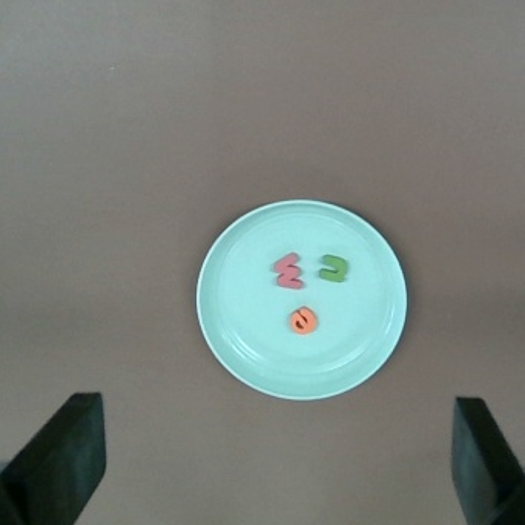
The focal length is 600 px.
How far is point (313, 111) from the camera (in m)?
0.56
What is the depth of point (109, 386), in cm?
60.7
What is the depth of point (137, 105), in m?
0.56
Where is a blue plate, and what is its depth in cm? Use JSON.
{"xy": [300, 287], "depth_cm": 57.9}
